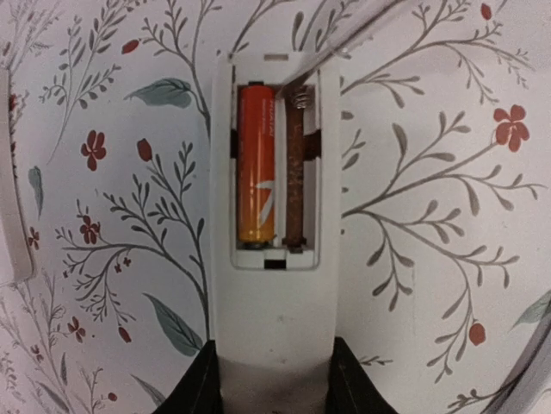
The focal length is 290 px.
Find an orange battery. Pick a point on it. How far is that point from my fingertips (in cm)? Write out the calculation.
Where the fingertips would meet: at (274, 351), depth ~ 9.4 cm
Orange battery: at (256, 144), depth ~ 7.7 cm
Ahead = object depth - fingertip depth = 7.7 - 9.4 = -1.7 cm
Right of the fingertips ~ -0.5 cm
Down from the fingertips ~ -6.7 cm
Distance = sqrt(ahead**2 + right**2 + down**2) = sqrt((-1.7)**2 + (-0.5)**2 + (-6.7)**2) = 6.9 cm
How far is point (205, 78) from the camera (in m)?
0.100
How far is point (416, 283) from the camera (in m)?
0.090
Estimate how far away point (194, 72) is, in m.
0.101
